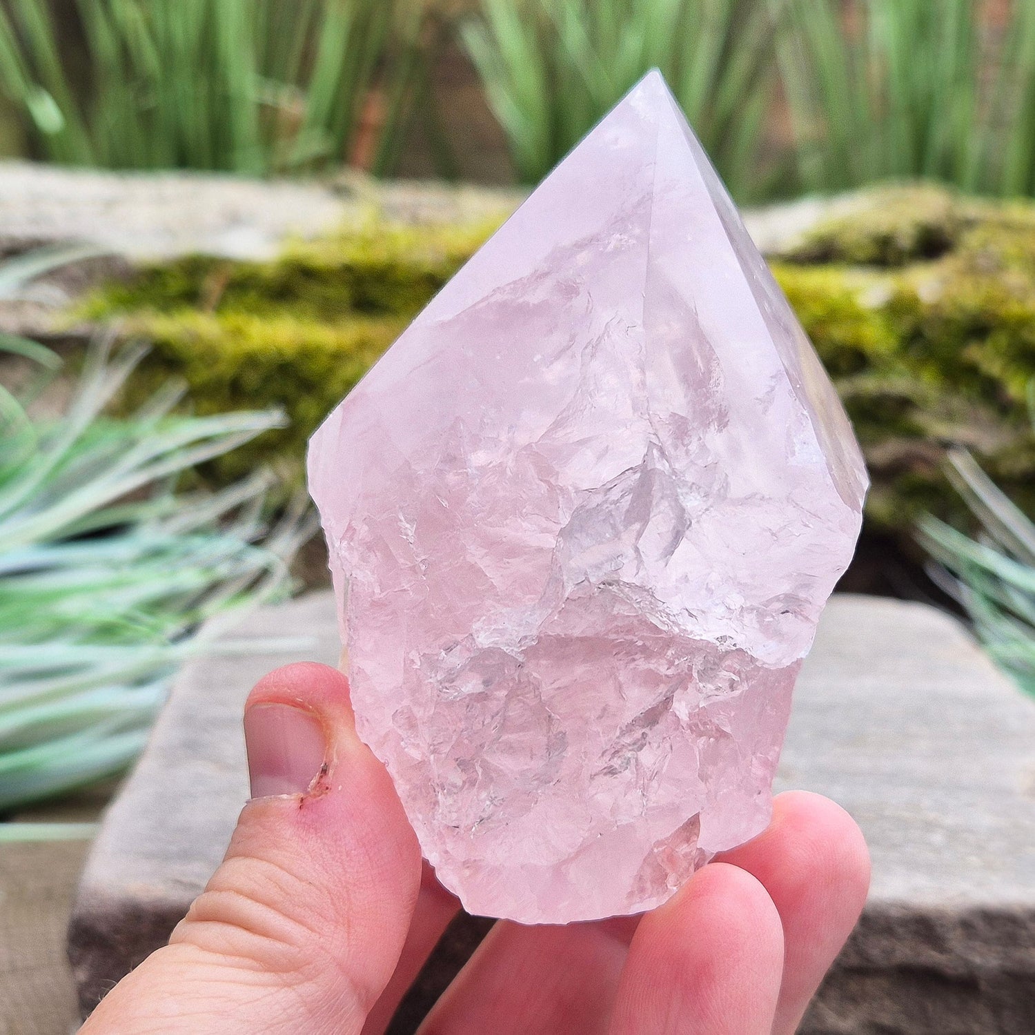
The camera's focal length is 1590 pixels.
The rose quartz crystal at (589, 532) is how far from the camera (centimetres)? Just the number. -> 17.3
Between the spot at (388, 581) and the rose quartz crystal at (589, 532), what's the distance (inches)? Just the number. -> 1.0
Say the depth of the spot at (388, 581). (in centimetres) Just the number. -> 18.2
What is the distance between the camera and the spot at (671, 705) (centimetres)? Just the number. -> 17.8
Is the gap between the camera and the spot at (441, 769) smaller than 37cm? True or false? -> True.
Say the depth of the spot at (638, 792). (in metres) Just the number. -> 0.180
